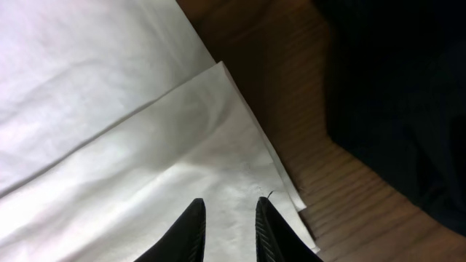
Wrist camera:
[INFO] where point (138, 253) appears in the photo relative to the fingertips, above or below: below
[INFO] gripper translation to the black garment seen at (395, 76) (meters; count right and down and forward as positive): 0.07, -0.05, 0.03
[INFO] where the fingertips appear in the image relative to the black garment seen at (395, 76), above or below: below
